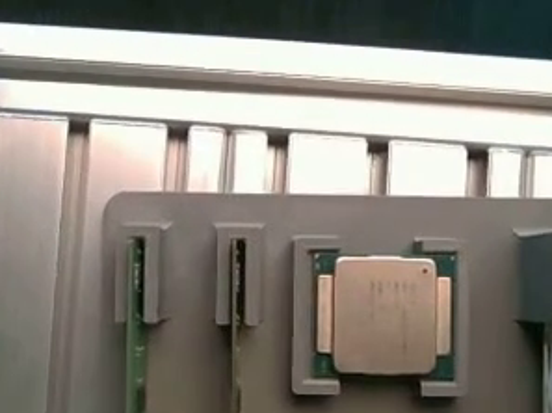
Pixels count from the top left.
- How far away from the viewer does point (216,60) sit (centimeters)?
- Approximately 29.8 cm.
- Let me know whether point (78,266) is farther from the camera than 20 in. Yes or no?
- No
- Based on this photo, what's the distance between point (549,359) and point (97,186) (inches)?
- Close to 7.2 in.
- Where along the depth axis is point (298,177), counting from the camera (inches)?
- Point (298,177) sits about 11.6 in away.
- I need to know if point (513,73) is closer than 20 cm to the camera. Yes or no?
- No
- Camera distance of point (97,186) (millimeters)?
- About 290 mm from the camera.
